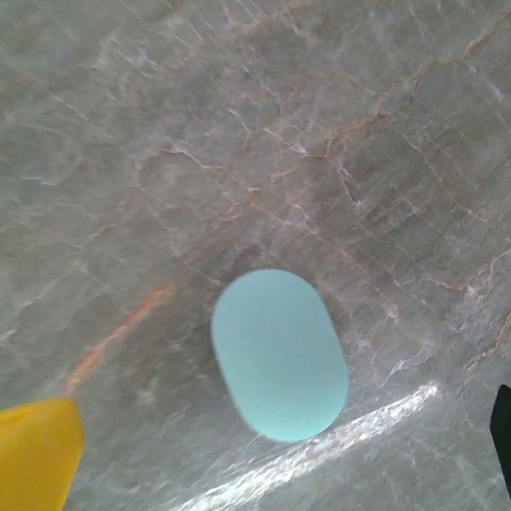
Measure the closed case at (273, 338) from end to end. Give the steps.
Physical size ≈ 6.0 cm
Opposite edges: (248, 272), (311, 437)
Size in the image = √((311 − 248)² + (437 − 272)²) = 177 px
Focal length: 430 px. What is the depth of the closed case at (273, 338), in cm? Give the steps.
Distance from the camera = focal length × physical size ÷ size in the image = 430 × 6.0 ÷ 177 = 14.6 cm
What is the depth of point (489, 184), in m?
0.180
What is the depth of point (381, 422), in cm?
17.0
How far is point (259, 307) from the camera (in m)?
0.143
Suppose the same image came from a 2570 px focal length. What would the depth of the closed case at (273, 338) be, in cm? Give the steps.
Distance from the camera = focal length × physical size ÷ size in the image = 2570 × 6.0 ÷ 177 = 87.1 cm
